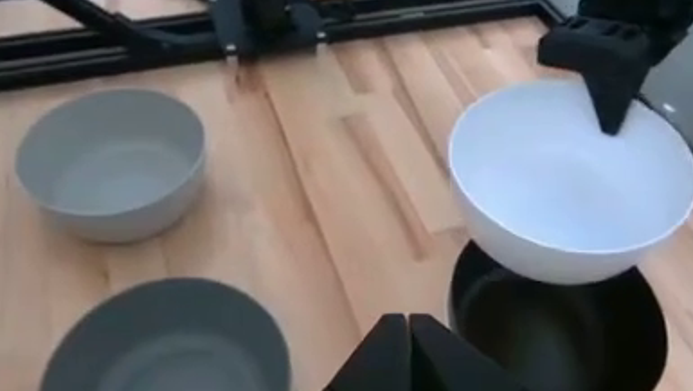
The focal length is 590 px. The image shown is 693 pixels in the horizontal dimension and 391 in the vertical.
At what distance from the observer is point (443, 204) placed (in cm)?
57.2

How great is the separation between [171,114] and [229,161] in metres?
0.070

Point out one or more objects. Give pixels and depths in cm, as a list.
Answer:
- white bowl (573, 179): 42.3 cm

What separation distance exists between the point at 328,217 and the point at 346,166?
72mm

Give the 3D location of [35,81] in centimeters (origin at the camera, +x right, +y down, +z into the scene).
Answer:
(-34.1, -12.3, 65.7)

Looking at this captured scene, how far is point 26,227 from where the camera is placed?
1.716 ft

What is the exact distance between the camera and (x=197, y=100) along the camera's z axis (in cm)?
65.8

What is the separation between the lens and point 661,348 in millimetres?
396

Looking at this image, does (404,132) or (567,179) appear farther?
(404,132)

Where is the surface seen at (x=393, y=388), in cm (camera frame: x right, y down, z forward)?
(0.6, 2.5, 7.3)

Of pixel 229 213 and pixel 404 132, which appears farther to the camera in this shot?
pixel 404 132

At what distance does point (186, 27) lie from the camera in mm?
727

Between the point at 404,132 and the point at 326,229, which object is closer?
the point at 326,229

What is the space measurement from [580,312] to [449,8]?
47.9 centimetres

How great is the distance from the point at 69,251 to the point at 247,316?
192 millimetres

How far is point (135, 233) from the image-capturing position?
1.637 ft

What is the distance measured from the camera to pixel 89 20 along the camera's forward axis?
634 millimetres

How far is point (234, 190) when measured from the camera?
568 millimetres
